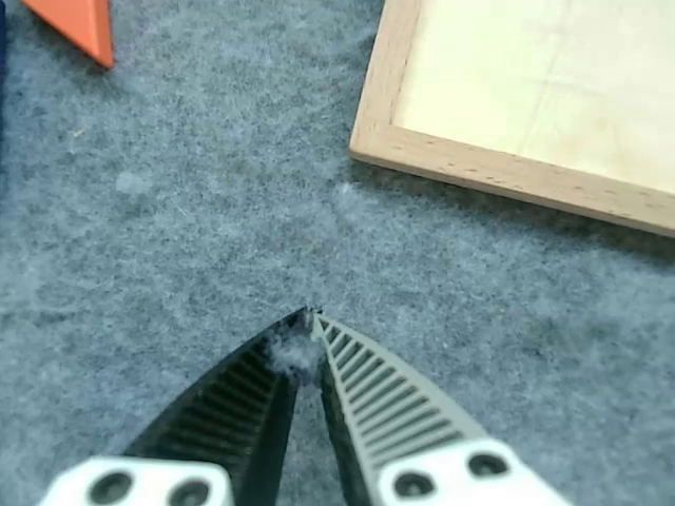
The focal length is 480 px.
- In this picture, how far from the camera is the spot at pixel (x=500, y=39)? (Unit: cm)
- That's 13.3 centimetres.
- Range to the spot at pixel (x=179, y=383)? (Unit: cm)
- Somewhere near 13.3 centimetres.
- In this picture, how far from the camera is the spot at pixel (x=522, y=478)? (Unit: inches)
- 2.8 inches, roughly.
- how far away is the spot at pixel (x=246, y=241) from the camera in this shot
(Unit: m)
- I'd say 0.134 metres.
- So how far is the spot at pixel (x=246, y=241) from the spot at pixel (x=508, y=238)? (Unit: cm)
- About 7.3 centimetres.
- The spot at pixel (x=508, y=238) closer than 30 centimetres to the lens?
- yes
